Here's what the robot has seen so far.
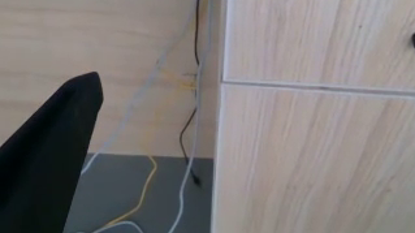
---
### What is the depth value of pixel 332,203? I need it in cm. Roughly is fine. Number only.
54

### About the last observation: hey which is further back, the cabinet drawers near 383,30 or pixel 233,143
pixel 233,143

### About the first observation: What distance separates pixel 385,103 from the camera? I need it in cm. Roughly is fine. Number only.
40

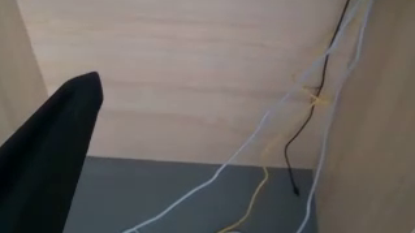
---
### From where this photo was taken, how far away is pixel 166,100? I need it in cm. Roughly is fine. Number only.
102

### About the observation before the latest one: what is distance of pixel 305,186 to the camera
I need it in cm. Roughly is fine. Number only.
52

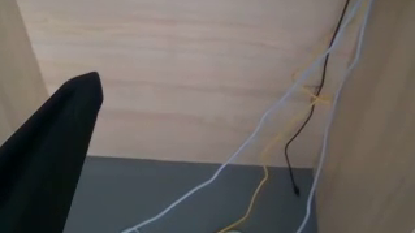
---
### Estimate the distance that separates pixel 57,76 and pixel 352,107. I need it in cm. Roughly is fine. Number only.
65

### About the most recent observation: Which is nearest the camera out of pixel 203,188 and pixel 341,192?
pixel 341,192

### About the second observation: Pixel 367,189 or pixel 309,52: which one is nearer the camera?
pixel 367,189

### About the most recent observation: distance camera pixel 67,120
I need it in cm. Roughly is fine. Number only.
11

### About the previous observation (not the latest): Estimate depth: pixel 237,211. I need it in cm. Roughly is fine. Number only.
112

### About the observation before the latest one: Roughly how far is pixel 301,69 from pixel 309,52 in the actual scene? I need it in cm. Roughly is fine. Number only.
5

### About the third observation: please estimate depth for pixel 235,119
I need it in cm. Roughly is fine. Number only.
106

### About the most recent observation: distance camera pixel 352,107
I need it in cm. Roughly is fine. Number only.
85

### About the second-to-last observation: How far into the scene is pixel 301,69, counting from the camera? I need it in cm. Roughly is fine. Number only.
92

